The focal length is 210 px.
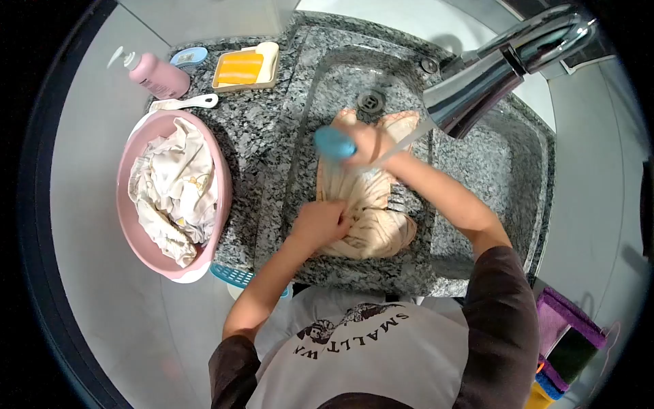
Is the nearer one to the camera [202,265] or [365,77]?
[202,265]

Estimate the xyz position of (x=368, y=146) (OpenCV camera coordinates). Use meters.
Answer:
(0.053, -0.111, 0.353)

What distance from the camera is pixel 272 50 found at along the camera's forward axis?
0.928 ft

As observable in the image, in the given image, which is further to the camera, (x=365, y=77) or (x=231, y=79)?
(x=365, y=77)

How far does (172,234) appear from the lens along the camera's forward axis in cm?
25.4

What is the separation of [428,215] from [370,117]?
0.823ft

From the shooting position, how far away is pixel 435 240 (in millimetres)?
597

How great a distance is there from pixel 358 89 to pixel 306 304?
518mm

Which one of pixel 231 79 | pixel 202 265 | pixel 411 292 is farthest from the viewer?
pixel 411 292

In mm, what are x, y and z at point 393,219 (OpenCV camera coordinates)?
(104, 18, 388)

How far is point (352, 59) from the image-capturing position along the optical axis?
389 millimetres

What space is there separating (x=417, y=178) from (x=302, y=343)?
30.5 centimetres

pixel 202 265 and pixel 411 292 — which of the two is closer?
pixel 202 265

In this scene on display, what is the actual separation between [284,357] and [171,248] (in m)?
0.25

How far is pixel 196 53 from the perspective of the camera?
10.83 inches

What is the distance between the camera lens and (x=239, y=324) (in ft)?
0.89

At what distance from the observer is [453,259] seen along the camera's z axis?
1.929 feet

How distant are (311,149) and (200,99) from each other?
0.25m

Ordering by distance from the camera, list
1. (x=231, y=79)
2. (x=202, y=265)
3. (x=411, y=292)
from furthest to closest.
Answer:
(x=411, y=292), (x=231, y=79), (x=202, y=265)

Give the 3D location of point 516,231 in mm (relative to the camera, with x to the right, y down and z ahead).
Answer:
(577, 70, 492)

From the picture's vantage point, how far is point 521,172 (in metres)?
0.48

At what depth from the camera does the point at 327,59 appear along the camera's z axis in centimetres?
36.2

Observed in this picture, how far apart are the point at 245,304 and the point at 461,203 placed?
14.78 inches
